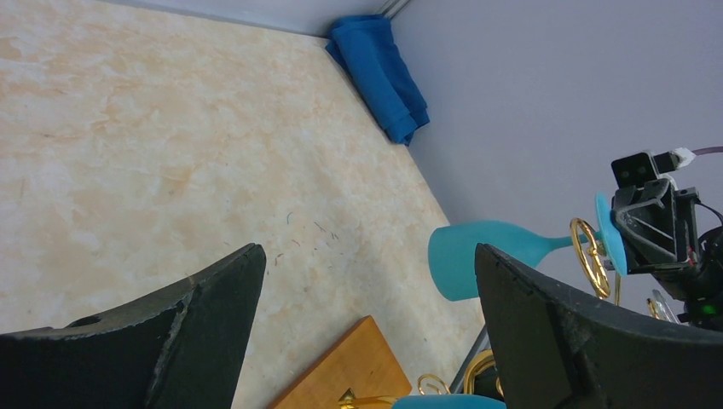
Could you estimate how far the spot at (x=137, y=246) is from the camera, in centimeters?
About 36 cm from the camera.

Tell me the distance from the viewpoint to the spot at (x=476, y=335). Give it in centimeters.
Depth: 73 cm.

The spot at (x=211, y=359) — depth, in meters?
Approximately 0.10 m.

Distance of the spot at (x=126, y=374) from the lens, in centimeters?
Its depth is about 6 cm.

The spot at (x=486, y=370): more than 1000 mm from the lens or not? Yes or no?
no

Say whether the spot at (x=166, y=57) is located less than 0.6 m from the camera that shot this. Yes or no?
yes

